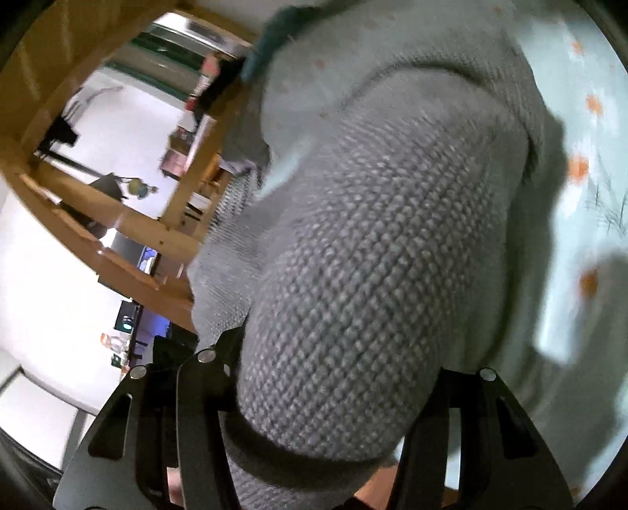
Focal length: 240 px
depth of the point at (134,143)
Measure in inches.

60.9 inches

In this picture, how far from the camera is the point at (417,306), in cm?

6.4 centimeters

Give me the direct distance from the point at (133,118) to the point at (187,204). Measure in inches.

68.3 inches

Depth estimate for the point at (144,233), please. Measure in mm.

699 millimeters

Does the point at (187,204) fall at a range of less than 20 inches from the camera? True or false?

False

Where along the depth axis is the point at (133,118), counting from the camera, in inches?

58.6 inches

